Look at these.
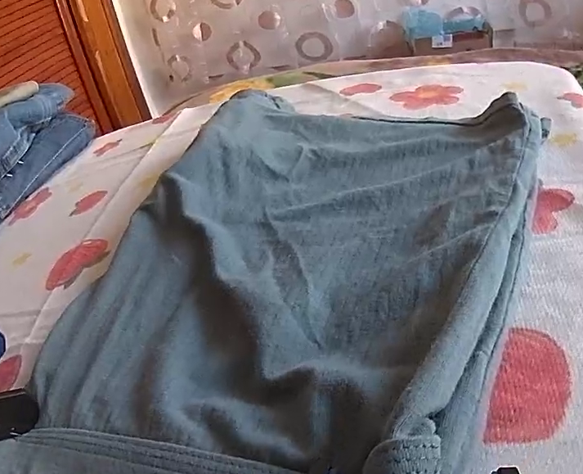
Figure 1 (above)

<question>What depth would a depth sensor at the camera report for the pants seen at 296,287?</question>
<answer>0.219m</answer>
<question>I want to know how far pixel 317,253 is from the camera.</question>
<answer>0.235m</answer>
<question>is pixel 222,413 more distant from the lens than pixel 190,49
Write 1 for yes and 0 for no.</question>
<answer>0</answer>
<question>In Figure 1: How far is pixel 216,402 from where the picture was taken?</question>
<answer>0.176m</answer>
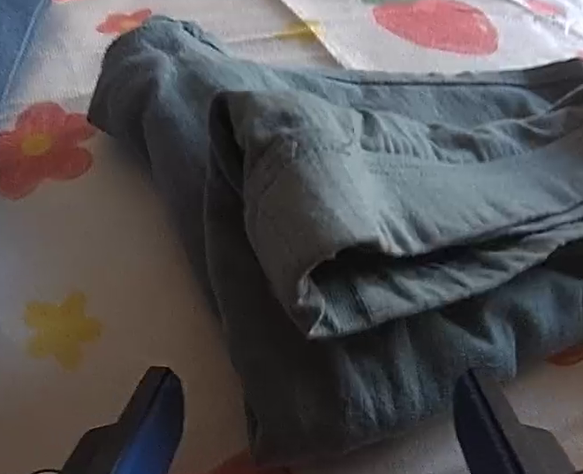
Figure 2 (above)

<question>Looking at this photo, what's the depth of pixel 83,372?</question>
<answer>0.142m</answer>
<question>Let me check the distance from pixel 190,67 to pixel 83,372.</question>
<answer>0.105m</answer>
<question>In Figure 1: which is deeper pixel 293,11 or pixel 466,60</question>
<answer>pixel 293,11</answer>
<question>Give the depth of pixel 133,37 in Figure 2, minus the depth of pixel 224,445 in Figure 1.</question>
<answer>0.026m</answer>
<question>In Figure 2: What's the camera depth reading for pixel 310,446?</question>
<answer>0.122m</answer>
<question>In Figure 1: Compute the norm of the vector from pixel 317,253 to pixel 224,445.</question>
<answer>0.102m</answer>
